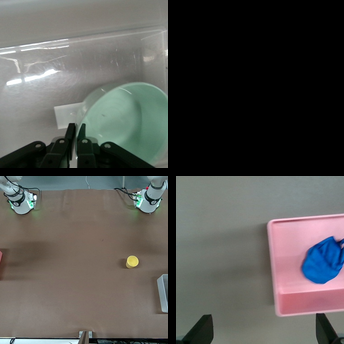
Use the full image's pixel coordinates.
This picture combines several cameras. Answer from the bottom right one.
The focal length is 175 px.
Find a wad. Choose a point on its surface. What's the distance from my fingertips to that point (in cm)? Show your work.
Where the fingertips would meet: at (264, 317), depth ≈ 16.4 cm
Wad: at (324, 259), depth ≈ 48.4 cm
Ahead = object depth − fingertip depth = 48.4 − 16.4 = 32.0 cm
Right of the fingertips ≈ 14.6 cm
Down from the fingertips ≈ -4.2 cm
Straight-line distance = √(ahead² + right² + down²) = √(32.0² + 14.6² + (-4.2)²) = 35.4 cm
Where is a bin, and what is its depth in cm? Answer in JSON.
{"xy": [273, 267], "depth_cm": 42.1}
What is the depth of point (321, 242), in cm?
49.1
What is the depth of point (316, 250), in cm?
48.4
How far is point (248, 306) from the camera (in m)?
0.542
